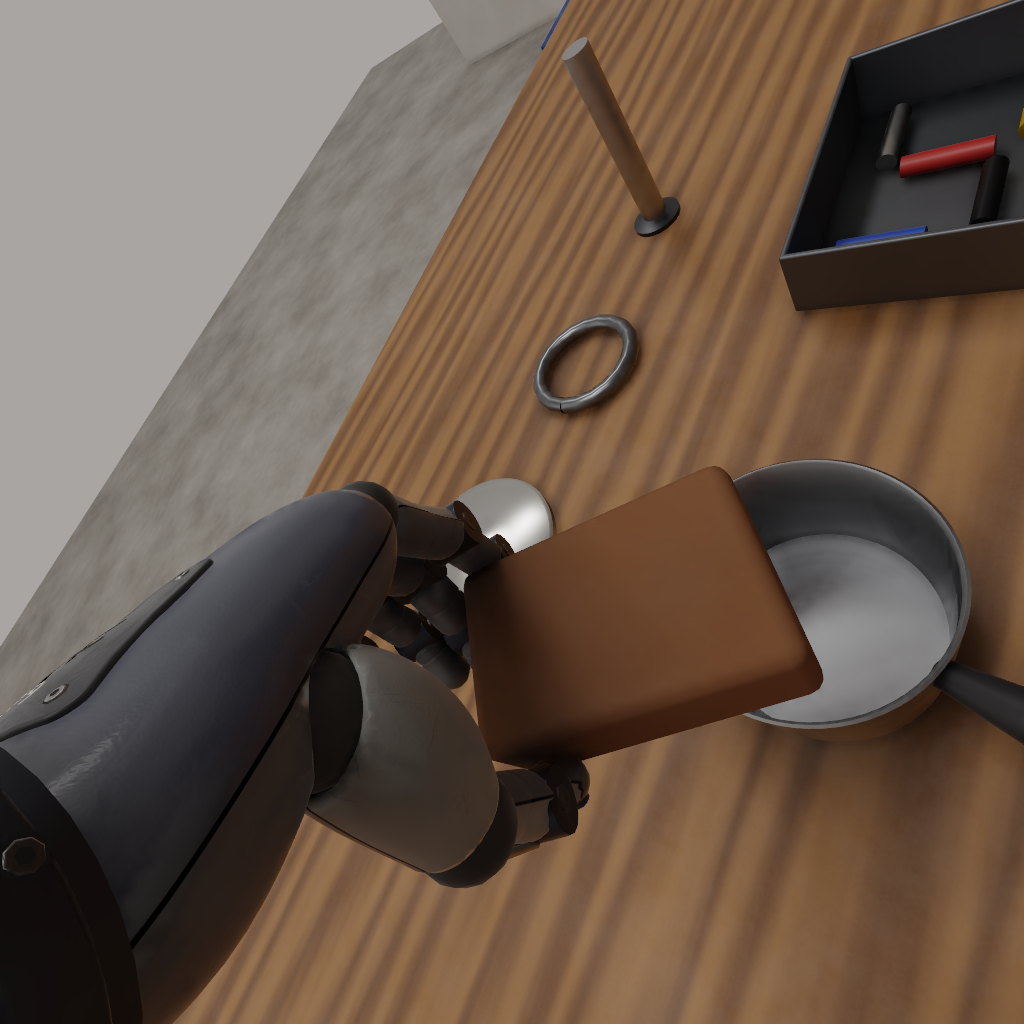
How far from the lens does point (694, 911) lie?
34.6cm

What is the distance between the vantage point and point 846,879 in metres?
0.314

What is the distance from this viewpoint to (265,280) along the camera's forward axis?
411.2 centimetres

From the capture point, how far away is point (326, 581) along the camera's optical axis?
104 mm

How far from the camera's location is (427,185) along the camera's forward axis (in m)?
3.220

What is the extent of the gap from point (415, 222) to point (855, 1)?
2.771m

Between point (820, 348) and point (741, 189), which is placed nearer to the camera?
point (820, 348)

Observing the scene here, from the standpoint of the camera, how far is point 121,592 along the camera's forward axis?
10.090 feet

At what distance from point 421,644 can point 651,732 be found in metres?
0.083

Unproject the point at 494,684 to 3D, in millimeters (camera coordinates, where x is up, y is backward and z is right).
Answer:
(-49, -169, -5)

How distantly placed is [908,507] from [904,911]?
0.666 feet

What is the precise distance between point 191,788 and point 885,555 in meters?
0.404

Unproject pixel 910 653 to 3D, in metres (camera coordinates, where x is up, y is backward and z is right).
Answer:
(-0.081, -0.339, 0.228)

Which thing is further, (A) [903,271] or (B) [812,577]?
(A) [903,271]

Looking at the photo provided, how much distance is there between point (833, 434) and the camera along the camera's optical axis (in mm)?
429

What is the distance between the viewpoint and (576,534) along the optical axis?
178 millimetres

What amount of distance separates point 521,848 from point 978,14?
0.657 meters

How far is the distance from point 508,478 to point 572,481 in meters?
0.073

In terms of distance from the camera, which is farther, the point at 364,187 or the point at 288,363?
the point at 364,187

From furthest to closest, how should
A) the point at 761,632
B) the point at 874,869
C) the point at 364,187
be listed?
the point at 364,187
the point at 874,869
the point at 761,632

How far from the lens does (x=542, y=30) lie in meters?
3.291

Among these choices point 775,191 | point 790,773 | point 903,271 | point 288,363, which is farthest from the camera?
point 288,363

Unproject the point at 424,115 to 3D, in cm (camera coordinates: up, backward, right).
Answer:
(252.5, -377.9, -55.7)
